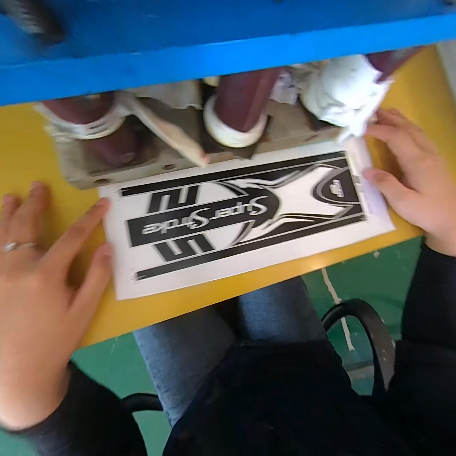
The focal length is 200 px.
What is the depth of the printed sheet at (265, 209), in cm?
22.6
